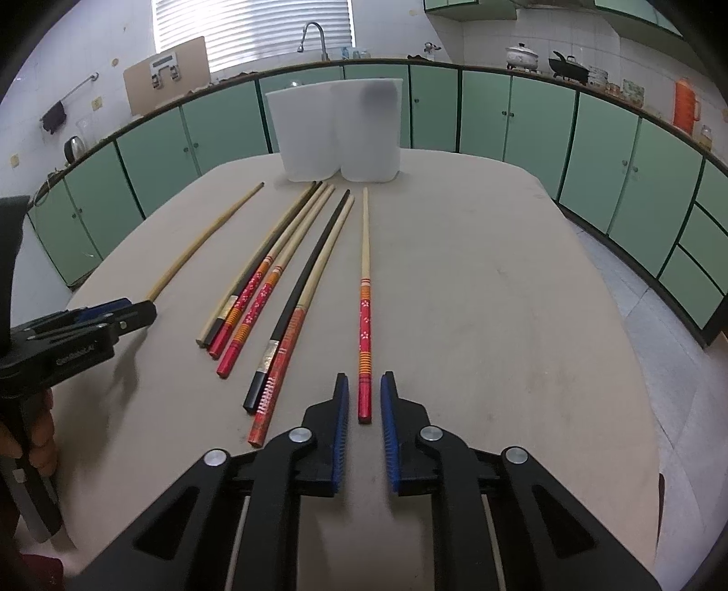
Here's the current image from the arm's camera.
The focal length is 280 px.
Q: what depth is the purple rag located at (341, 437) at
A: I don't see a purple rag.
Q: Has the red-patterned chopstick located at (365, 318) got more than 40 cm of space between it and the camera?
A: no
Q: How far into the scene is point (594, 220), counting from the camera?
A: 103 cm
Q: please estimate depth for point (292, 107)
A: 24 cm
